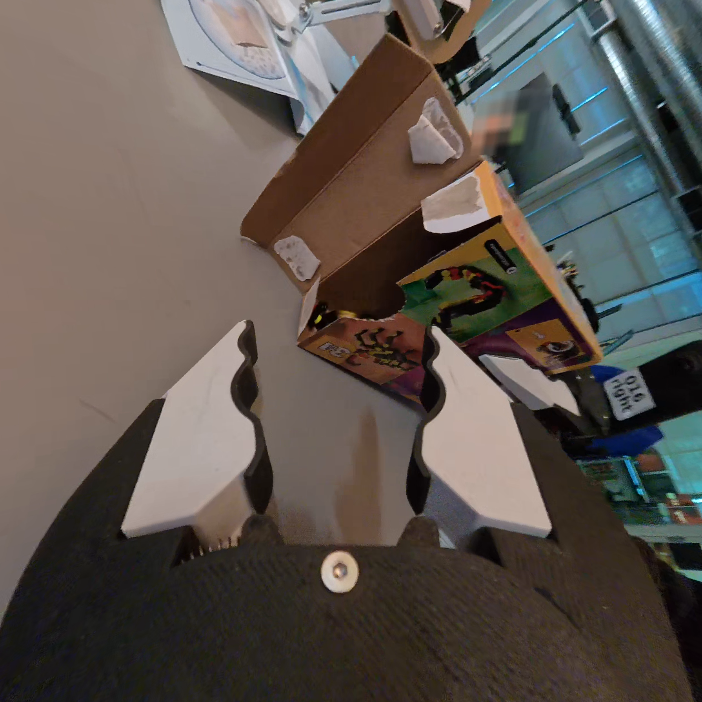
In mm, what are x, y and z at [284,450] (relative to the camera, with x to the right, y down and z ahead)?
(-38, 56, 178)

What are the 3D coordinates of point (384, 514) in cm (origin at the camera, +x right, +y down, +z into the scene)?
(2.4, 11.9, 22.8)

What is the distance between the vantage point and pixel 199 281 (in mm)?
172

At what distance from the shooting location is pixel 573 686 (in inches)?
1.56

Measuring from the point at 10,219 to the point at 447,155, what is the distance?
0.589ft

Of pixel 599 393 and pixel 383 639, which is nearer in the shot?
pixel 383 639

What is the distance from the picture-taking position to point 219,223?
7.79 inches

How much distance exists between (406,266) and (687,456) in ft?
21.626

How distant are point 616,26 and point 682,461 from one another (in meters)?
6.540

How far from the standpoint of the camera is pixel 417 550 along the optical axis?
0.052 metres

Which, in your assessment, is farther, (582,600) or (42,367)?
(42,367)

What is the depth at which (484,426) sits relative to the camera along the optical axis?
0.082m

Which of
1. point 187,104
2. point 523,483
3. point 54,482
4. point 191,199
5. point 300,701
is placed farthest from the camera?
point 187,104

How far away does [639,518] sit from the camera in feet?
13.950

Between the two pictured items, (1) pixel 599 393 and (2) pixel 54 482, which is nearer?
(2) pixel 54 482

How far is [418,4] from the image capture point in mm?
309

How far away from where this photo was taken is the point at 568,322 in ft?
0.596

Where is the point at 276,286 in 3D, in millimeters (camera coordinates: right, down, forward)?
(-52, -45, 220)

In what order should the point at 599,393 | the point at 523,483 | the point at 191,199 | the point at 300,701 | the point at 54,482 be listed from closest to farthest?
the point at 300,701 → the point at 523,483 → the point at 54,482 → the point at 191,199 → the point at 599,393

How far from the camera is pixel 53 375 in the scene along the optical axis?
110 mm

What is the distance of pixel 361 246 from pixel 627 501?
6233 mm

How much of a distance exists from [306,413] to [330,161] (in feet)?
0.474

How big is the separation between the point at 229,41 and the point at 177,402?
0.308 meters
